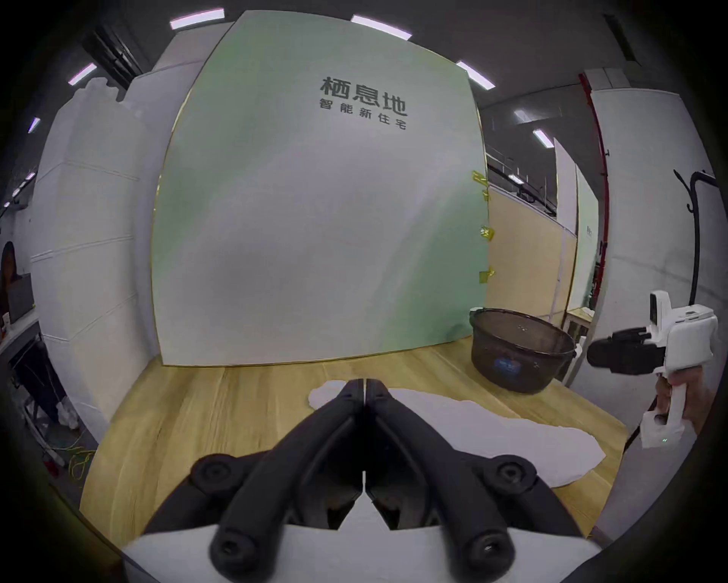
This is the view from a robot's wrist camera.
**Which is farther out, the point at (455, 185) or the point at (245, 422)?**
The point at (455, 185).

**Is the point at (439, 137) less than 30 centimetres from the camera?**
No.

**What is the depth value of the point at (414, 124)? Round it. Don't use digits.**
Fifty-eight centimetres.

**Guess how far the point at (207, 374) is from the lens. Round it. Don't use digits.**
Forty-two centimetres.

**In terms of distance to the camera, which is greater: the point at (207, 437) or the point at (202, 352)?**
The point at (202, 352).

